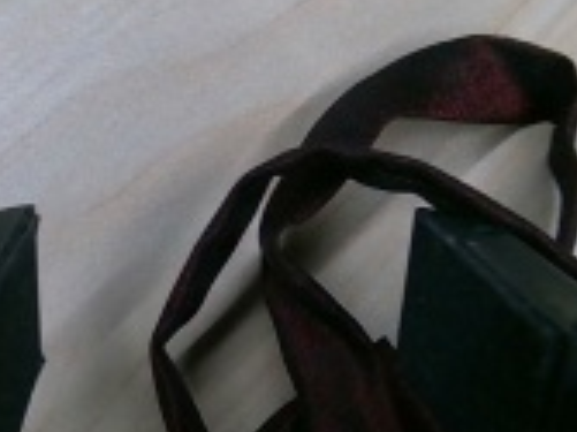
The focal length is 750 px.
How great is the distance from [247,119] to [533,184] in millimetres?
50

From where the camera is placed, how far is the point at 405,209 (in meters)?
0.13

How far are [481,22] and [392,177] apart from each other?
0.149 feet

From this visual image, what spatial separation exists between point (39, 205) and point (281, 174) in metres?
0.04

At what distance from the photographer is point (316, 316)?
106mm

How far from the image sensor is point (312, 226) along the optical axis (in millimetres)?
130

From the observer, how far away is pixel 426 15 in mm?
137

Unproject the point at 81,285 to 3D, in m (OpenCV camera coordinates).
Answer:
(-0.035, 0.012, 0.124)

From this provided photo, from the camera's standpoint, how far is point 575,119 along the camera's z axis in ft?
0.44

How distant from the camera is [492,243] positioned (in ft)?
0.30

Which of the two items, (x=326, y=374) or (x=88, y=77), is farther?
(x=88, y=77)

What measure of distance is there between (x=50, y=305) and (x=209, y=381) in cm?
3.0

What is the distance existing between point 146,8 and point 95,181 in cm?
3.2

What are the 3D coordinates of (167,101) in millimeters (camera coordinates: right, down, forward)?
(-21, -20, 130)

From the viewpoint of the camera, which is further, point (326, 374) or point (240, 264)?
point (240, 264)

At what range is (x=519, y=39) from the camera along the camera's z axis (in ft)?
0.43

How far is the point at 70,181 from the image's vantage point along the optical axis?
0.413 feet

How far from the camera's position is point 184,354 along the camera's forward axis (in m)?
0.12

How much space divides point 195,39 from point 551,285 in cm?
7.5

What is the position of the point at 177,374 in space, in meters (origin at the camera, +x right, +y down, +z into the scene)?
(-0.018, 0.026, 0.121)
